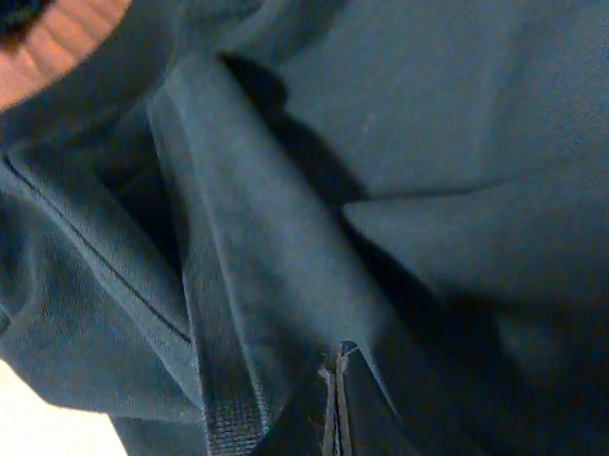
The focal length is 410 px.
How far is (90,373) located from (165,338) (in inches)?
1.74

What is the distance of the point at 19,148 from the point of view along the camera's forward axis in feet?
0.501

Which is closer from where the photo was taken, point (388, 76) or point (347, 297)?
point (347, 297)

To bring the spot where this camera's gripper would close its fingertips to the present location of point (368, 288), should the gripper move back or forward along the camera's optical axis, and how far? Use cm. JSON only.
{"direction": "forward", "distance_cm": 2.7}

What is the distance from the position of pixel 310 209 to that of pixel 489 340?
6.8 centimetres

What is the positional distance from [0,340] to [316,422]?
15.6 centimetres

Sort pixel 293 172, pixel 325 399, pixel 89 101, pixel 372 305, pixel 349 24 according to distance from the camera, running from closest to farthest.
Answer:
1. pixel 325 399
2. pixel 372 305
3. pixel 293 172
4. pixel 349 24
5. pixel 89 101

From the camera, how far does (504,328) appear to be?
0.118m

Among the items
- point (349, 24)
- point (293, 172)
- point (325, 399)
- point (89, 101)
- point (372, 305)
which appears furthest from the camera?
point (89, 101)

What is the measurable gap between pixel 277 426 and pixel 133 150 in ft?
0.506

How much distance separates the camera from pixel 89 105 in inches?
8.32

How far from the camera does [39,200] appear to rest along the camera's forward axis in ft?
0.488

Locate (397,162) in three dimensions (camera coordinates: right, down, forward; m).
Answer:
(0.034, -0.024, 0.147)

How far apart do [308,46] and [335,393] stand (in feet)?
0.466

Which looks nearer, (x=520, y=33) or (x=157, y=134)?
(x=520, y=33)

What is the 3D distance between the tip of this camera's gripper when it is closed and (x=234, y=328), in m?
0.039

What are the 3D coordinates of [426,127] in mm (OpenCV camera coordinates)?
(44, -36, 145)

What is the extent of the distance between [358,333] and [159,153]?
106mm

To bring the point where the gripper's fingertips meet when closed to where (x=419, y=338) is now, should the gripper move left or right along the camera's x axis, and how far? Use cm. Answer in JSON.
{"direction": "right", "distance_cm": 3.0}

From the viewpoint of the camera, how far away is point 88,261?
0.467ft

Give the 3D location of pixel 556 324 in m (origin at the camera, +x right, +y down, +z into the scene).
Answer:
(0.072, 0.028, 0.112)

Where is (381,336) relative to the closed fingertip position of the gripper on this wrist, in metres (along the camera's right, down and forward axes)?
(0.015, -0.004, 0.018)

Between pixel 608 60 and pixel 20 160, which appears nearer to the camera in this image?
pixel 608 60

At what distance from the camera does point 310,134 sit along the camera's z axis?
0.537ft

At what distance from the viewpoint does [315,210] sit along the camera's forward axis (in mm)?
134

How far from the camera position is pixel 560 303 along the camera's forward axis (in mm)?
113

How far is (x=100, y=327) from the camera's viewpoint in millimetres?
156
